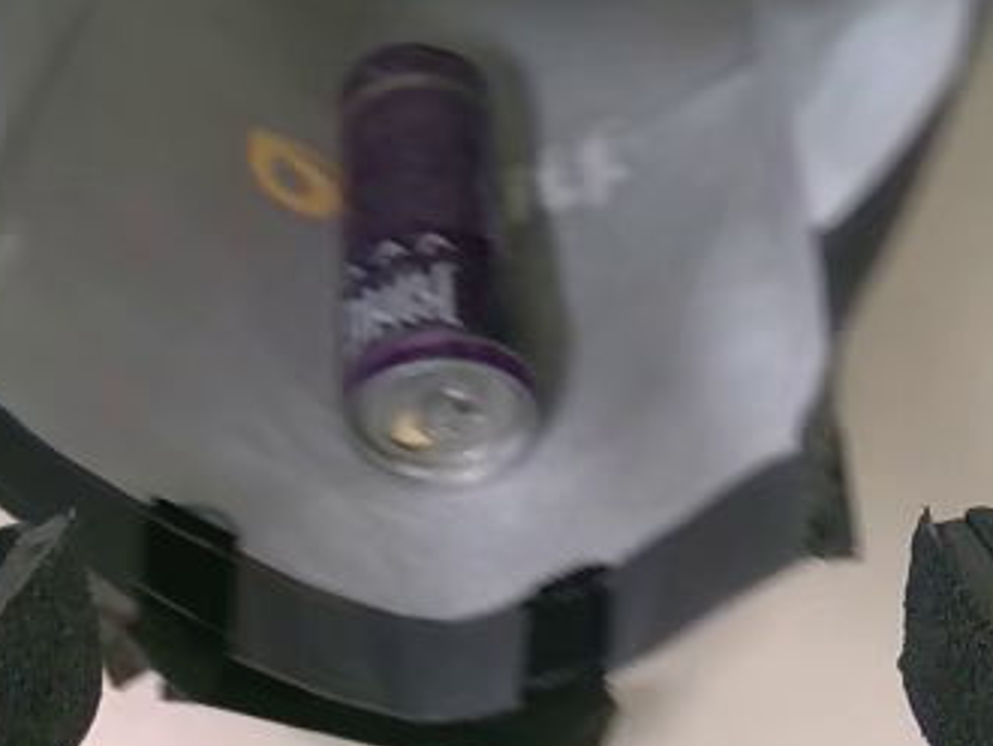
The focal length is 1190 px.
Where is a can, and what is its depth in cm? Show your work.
Pixel: (428, 266)
Endpoints: (341, 279), (499, 253)
Apparent span = √((499 - 341)² + (279 - 253)²) = 160 px
True span ≈ 4.7 cm
Distance from the camera = focal length × true span / apparent span = 1190 × 4.7 / 160 = 35.0 cm
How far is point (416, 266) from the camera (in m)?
0.341
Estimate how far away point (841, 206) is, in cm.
22.8
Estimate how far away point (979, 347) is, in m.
0.441
